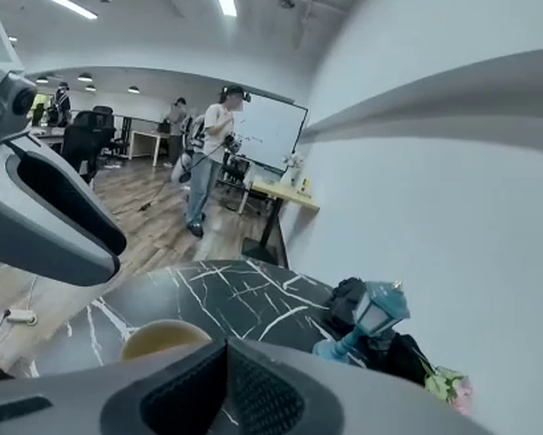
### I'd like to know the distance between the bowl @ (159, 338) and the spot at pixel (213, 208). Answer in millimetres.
Approx. 2653 mm

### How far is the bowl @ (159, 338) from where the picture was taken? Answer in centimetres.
Approx. 20.6 cm

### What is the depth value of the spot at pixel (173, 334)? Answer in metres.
Approx. 0.216 m

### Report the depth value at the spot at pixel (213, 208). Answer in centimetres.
Approx. 275.3 cm

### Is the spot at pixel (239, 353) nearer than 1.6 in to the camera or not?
No

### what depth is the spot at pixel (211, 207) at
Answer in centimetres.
Approx. 276.9 cm

